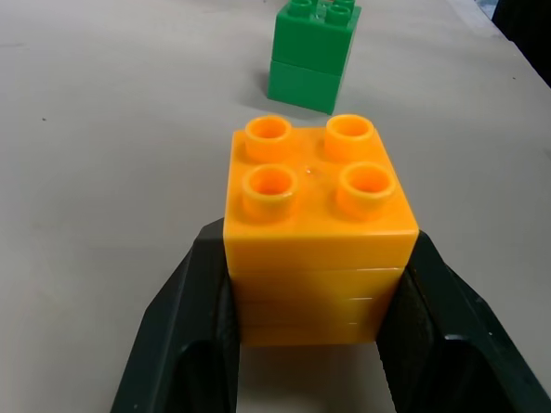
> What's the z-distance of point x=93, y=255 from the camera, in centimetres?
10.5 cm.
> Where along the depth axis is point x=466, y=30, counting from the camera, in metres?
0.295 m.
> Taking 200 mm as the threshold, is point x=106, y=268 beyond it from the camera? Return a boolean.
False
